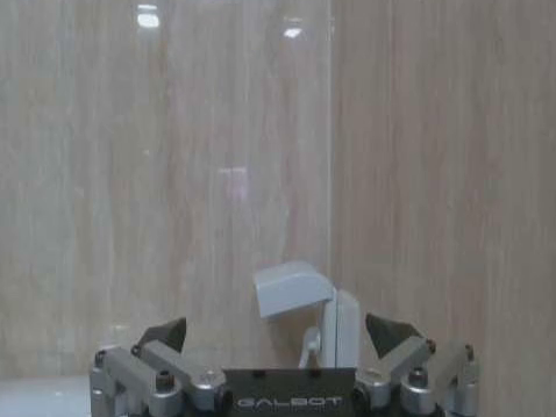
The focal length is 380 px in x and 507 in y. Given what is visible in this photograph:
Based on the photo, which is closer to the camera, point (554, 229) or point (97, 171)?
point (554, 229)

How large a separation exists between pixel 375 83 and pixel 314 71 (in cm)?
13.5

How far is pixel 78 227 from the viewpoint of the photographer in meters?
0.604

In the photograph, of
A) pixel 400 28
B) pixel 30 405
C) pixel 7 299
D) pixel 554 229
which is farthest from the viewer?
pixel 7 299

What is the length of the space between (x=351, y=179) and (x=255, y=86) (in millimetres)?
206

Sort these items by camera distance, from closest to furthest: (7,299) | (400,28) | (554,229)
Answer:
(554,229), (400,28), (7,299)

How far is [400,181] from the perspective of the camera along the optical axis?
48.9cm

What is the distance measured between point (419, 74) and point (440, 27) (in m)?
0.051

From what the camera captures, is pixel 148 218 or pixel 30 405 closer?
pixel 30 405

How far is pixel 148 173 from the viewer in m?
0.623

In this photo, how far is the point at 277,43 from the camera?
2.177 feet

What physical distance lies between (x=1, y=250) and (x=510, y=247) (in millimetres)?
694

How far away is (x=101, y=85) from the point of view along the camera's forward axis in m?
0.626

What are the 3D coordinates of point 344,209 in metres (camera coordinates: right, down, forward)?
(0.114, 0.001, 0.652)

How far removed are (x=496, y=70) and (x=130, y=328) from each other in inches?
22.03

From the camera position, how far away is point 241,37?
2.158 feet

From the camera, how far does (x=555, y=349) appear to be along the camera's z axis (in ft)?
0.857

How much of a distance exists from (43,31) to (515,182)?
699 mm

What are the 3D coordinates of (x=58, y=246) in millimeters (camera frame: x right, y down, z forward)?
(-360, 47, 598)

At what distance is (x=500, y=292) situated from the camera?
1.027 ft

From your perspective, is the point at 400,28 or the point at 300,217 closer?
the point at 400,28

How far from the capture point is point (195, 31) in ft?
2.133

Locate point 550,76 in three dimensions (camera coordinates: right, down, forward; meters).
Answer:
(0.188, -0.069, 0.265)
